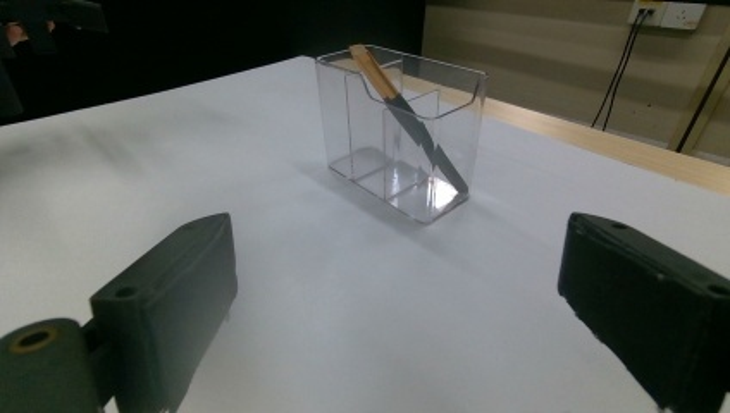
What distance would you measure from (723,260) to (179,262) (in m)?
0.32

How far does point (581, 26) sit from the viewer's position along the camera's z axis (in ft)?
4.12

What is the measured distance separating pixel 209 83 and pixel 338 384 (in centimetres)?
54.4

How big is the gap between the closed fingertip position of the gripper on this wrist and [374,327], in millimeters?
116

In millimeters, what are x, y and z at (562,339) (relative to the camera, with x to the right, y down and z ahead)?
(105, 72, 198)

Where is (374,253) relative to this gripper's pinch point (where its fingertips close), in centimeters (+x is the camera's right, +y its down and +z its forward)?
(-0.2, 2.7, 14.5)

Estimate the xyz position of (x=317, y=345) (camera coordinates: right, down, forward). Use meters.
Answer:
(-0.025, 0.076, 0.202)

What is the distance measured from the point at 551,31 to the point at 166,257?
5.175 feet

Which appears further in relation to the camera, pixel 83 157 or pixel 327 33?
pixel 327 33

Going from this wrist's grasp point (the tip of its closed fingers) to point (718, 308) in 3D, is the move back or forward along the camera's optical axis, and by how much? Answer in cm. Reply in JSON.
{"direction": "back", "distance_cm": 5.7}

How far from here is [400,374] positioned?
18.6 centimetres

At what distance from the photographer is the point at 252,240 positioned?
0.28m

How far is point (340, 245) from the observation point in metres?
0.27

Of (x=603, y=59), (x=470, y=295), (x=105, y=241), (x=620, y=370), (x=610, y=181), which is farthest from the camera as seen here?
(x=603, y=59)

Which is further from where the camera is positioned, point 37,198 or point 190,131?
point 190,131

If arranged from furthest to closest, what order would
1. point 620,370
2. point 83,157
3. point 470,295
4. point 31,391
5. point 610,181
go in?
point 83,157 > point 610,181 > point 470,295 > point 620,370 > point 31,391

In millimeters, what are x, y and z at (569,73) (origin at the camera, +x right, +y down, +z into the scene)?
(739, -478, 1343)

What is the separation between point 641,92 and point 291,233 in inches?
55.00

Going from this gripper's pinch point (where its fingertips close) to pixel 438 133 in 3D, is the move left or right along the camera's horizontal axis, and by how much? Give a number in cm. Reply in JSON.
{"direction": "right", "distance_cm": 3.8}

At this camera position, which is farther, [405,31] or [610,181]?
[405,31]

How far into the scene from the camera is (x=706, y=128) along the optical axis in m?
1.16

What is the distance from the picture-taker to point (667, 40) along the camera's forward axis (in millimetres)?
1114

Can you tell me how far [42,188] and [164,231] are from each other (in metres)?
0.16

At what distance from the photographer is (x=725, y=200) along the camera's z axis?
29.0cm

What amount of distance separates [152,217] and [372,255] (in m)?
0.19

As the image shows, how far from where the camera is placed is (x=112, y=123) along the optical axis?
0.47 metres

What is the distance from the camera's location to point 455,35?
1.62 m
